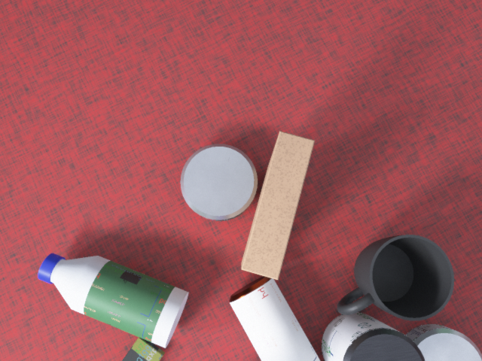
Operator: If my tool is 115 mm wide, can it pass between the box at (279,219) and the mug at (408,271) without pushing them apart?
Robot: no
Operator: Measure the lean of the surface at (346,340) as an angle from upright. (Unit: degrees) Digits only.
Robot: 0
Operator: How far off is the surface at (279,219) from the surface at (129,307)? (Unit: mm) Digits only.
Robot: 191
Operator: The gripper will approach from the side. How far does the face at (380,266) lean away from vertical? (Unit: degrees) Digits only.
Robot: 90
